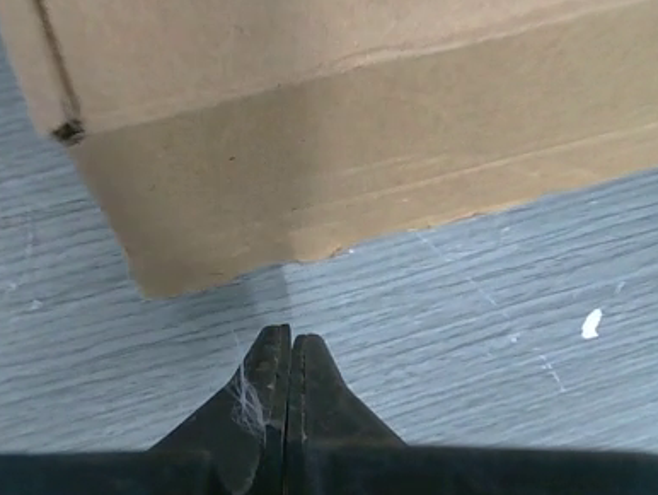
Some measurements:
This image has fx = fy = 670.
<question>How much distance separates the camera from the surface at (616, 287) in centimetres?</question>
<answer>19.4 cm</answer>
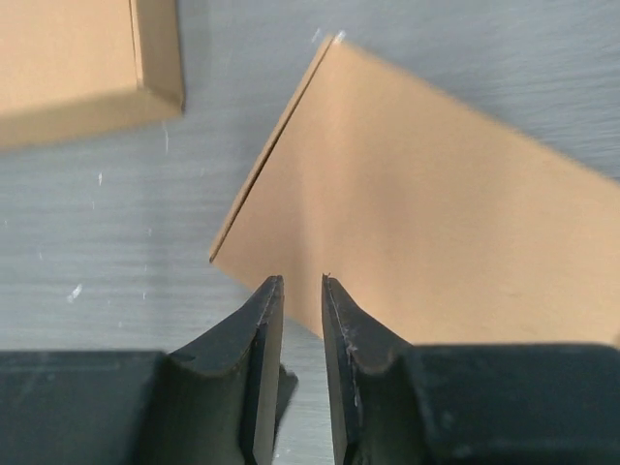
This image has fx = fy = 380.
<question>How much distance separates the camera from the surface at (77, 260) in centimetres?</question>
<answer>38.6 cm</answer>
